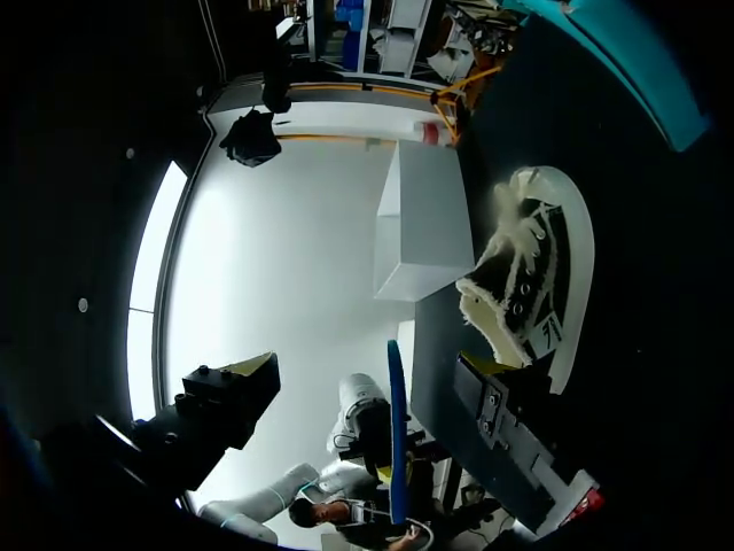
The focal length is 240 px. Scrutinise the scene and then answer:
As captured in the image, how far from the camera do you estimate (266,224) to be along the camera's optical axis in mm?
1655

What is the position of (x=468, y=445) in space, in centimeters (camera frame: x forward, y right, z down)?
(32.6, 17.6, 30.8)

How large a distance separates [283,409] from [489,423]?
5.568 feet

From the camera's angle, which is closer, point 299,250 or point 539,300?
point 539,300

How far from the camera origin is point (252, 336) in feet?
4.876

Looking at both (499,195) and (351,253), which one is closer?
(499,195)

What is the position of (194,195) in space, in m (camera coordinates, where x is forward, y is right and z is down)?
(1.683, -1.584, -0.701)

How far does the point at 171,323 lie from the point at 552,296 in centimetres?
219.0

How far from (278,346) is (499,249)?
1570 mm

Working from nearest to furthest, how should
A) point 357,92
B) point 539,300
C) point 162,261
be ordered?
1. point 539,300
2. point 162,261
3. point 357,92

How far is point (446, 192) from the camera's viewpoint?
447mm

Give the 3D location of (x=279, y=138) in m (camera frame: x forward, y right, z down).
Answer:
(1.237, -0.552, -0.822)

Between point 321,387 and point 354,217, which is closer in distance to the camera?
point 321,387

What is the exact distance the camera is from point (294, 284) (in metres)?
1.592

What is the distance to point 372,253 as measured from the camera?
168.1cm

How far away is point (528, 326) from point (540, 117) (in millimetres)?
264

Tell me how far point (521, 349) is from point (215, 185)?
2.308 metres

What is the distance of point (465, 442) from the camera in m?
0.339

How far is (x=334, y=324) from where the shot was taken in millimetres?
1568

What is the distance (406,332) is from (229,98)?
2.697 m

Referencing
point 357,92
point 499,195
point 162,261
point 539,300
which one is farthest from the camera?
point 357,92

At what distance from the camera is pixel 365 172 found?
5.838 feet

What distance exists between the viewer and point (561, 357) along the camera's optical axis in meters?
0.160
